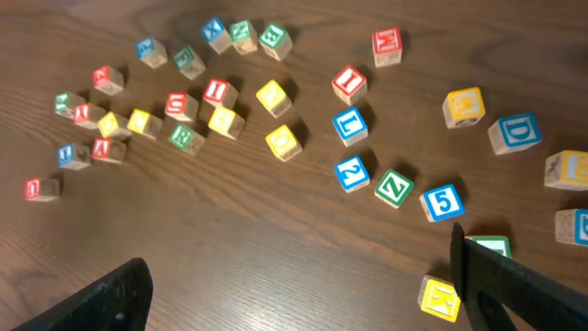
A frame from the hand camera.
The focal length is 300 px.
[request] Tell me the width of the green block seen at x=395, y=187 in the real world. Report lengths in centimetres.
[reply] 2.9 cm wide.
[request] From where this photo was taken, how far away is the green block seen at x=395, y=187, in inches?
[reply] Its depth is about 12.1 in.
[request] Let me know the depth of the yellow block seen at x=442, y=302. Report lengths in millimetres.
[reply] 275 mm.
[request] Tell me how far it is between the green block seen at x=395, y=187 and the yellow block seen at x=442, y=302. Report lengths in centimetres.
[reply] The distance is about 11.4 cm.
